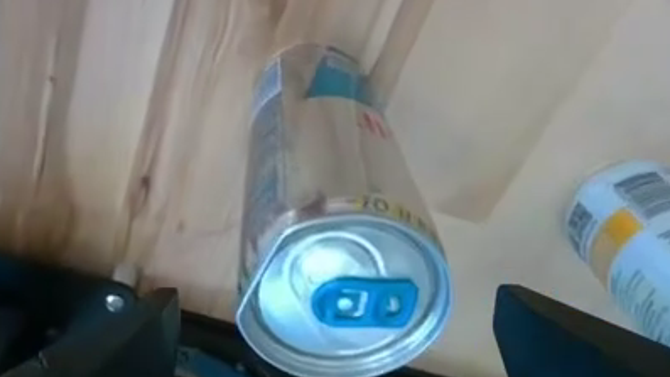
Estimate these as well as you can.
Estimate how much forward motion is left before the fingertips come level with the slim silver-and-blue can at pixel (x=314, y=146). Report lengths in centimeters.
approx. 4.6 centimeters
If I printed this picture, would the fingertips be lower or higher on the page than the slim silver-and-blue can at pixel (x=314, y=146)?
lower
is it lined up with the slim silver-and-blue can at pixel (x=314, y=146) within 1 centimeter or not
no
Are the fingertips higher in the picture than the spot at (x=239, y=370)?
yes
